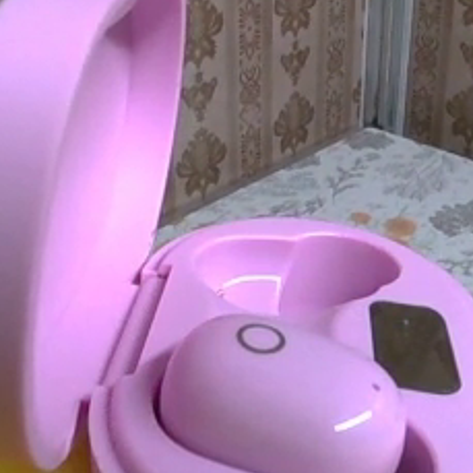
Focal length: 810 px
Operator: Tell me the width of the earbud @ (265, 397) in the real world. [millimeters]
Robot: Maybe 13 mm.
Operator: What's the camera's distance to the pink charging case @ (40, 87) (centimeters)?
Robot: I'd say 5.1 cm.
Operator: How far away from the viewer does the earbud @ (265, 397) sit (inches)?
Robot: Estimated at 2.5 in.
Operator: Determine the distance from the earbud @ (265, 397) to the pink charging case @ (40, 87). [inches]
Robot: Somewhere around 1.2 in.
